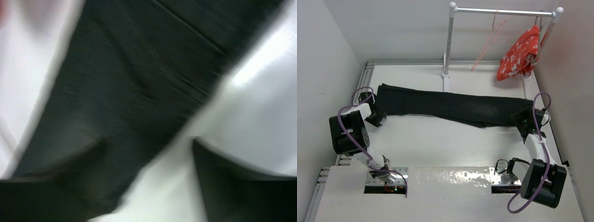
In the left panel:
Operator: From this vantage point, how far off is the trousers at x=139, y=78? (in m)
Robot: Roughly 0.220m from the viewpoint.
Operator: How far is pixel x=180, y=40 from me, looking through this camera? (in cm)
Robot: 18.8cm.
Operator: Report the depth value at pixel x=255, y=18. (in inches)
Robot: About 5.9in.
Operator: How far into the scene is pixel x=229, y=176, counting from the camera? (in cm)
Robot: 8.0cm or so.
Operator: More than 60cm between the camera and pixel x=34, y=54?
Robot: No
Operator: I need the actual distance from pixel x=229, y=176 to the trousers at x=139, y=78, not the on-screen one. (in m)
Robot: About 0.164m.
